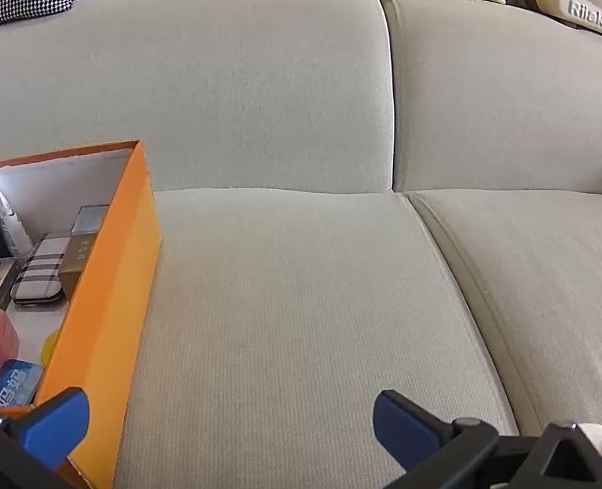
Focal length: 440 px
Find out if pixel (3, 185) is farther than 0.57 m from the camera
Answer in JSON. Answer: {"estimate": false}
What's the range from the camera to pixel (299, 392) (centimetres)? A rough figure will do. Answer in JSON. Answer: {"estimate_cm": 30}
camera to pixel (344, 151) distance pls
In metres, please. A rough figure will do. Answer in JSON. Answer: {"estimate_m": 0.58}
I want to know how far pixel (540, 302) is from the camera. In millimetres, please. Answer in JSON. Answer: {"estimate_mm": 380}
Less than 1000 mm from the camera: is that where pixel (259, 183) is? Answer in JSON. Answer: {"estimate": true}
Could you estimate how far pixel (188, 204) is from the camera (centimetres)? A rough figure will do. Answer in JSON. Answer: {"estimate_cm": 51}
